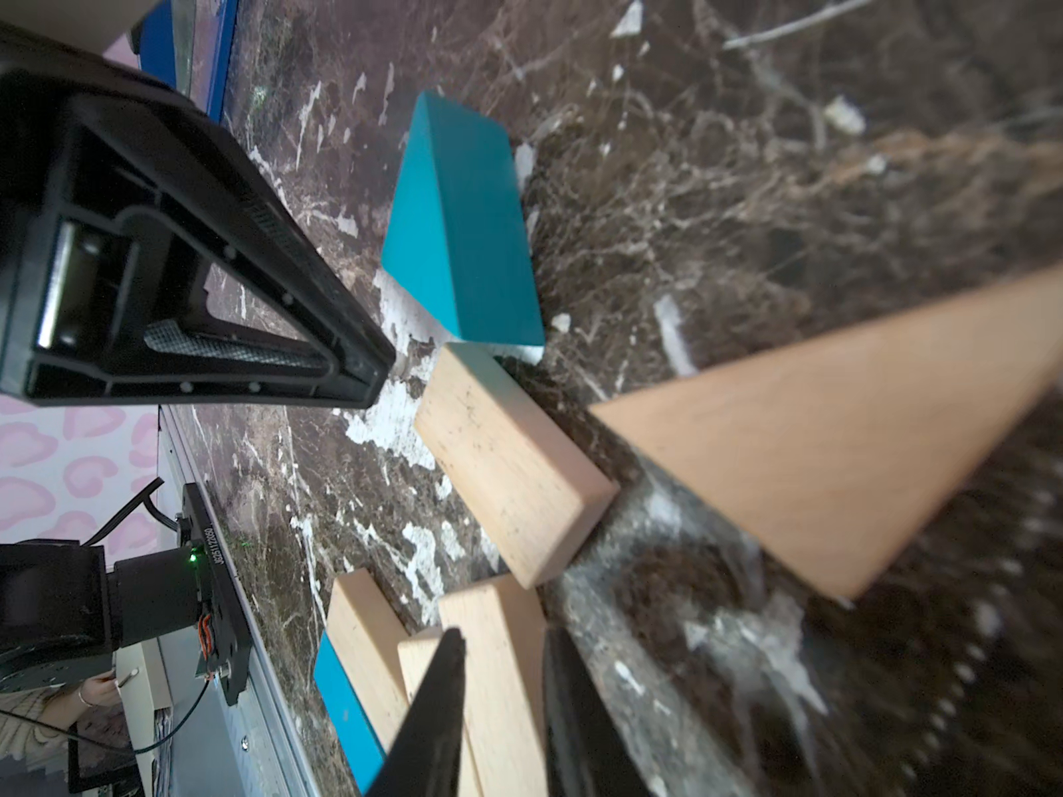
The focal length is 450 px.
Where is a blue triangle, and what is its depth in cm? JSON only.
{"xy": [460, 227], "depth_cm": 10.3}
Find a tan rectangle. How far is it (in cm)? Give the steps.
Pixel: (509, 469)
Endpoints: (461, 498), (546, 415)
Size in the image = √((546 - 461)² + (498 - 415)²) = 119 px
Actual size ≈ 3.1 cm
Depth = focal length × actual size / size in the image = 450 × 3.1 / 119 = 11.7 cm
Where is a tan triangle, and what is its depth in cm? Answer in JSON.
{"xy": [835, 426], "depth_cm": 5.0}
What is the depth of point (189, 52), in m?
0.311
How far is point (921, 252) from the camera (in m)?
0.066
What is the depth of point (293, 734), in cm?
27.7
